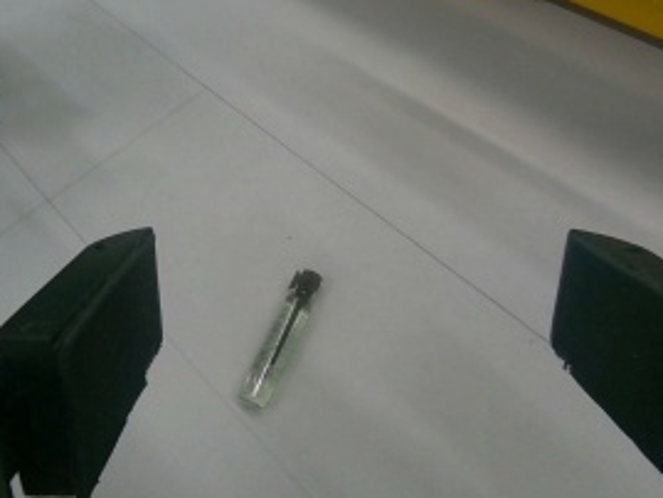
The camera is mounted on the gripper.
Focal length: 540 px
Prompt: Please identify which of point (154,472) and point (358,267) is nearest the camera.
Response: point (154,472)

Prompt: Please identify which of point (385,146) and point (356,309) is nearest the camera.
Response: point (356,309)

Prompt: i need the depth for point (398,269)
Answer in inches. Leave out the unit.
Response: 8.2

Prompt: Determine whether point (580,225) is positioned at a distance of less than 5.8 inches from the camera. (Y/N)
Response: N

